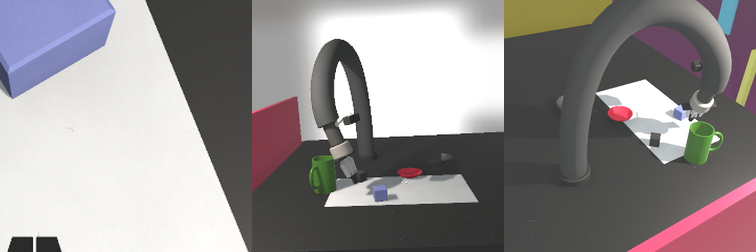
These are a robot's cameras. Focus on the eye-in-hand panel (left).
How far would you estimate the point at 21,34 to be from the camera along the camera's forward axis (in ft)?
0.630

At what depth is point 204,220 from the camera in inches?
8.90

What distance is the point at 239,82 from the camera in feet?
0.775

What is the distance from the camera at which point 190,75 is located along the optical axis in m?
0.235

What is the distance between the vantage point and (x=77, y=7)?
19.6 centimetres

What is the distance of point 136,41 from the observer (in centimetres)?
23.4

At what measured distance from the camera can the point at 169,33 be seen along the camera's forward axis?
0.236m
